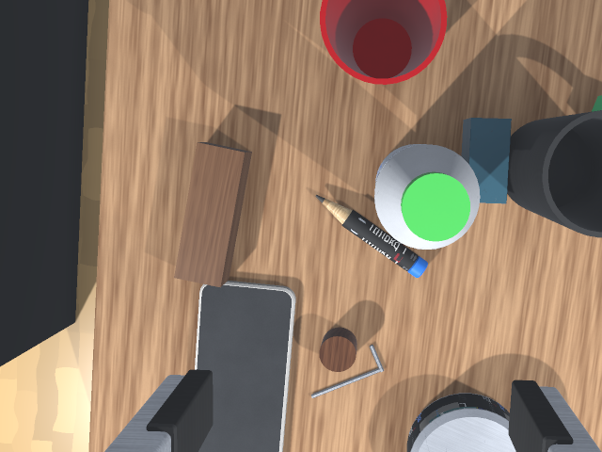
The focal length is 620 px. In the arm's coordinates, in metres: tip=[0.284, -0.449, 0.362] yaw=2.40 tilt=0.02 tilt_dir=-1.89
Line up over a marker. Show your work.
Marker: at (376, 238)
Where the gripper would land: (372, 240)
Offset right in the picture ≈ 0.002 m
Offset up in the picture ≈ 0.001 m
Picture right, in the arm's axes = (cos(yaw), sin(yaw)) = (cos(2.40), sin(2.40)) = (-0.737, 0.675)
Picture up, in the arm's axes = (-sin(yaw), cos(yaw)) = (-0.675, -0.737)
Move = offset right × picture right + offset up × picture up = 0.002 × (-0.737, 0.675) + 0.001 × (-0.675, -0.737) = (-0.002, 0.001) m
Goal = tip + move = (0.284, -0.449) + (-0.002, 0.001) = (0.282, -0.448) m
Distance to move = √((-0.002)² + 0.001²) = 0.002 m
Already lined up (within 0.02 m)? 0.002 < 0.02, so yes
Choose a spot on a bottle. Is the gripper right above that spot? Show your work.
Bottle: at (426, 196)
Where the gripper would land: (372, 240)
Offset right in the picture ≈ 0.023 m
Offset up in the picture ≈ 0.044 m
Picture right, in the arm's axes = (cos(yaw), sin(yaw)) = (cos(2.40), sin(2.40)) = (-0.737, 0.675)
Picture up, in the arm's axes = (-sin(yaw), cos(yaw)) = (-0.675, -0.737)
Move = offset right × picture right + offset up × picture up = 0.023 × (-0.737, 0.675) + 0.044 × (-0.675, -0.737) = (-0.047, -0.017) m
Goal = tip + move = (0.284, -0.449) + (-0.047, -0.017) = (0.237, -0.466) m
Distance to move = √((-0.047)² + (-0.017)²) = 0.050 m
Lined up (within 0.02 m)? 0.050 ≥ 0.02, so no
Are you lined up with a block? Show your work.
Block: at (488, 155)
Where the gripper would land: (372, 240)
Offset right in the picture ≈ 0.072 m
Offset up in the picture ≈ 0.061 m
Picture right, in the arm's axes = (cos(yaw), sin(yaw)) = (cos(2.40), sin(2.40)) = (-0.737, 0.675)
Picture up, in the arm's axes = (-sin(yaw), cos(yaw)) = (-0.675, -0.737)
Move = offset right × picture right + offset up × picture up = 0.072 × (-0.737, 0.675) + 0.061 × (-0.675, -0.737) = (-0.094, 0.004) m
Goal = tip + move = (0.284, -0.449) + (-0.094, 0.004) = (0.190, -0.445) m
Distance to move = √((-0.094)² + 0.004²) = 0.094 m
Lined up (within 0.02 m)? 0.094 ≥ 0.02, so no
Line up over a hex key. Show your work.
Hex key: at (356, 379)
Where the gripper would land: (372, 240)
Offset right in the picture ≈ -0.009 m
Offset up in the picture ≈ -0.104 m
Picture right, in the arm's axes = (cos(yaw), sin(yaw)) = (cos(2.40), sin(2.40)) = (-0.737, 0.675)
Picture up, in the arm's axes = (-sin(yaw), cos(yaw)) = (-0.675, -0.737)
Move = offset right × picture right + offset up × picture up = -0.009 × (-0.737, 0.675) + (-0.104) × (-0.675, -0.737) = (0.077, 0.071) m
Goal = tip + move = (0.284, -0.449) + (0.077, 0.071) = (0.361, -0.378) m
Distance to move = √(0.077² + 0.071²) = 0.105 m
Already lined up (within 0.02 m)? 0.105 ≥ 0.02, so no
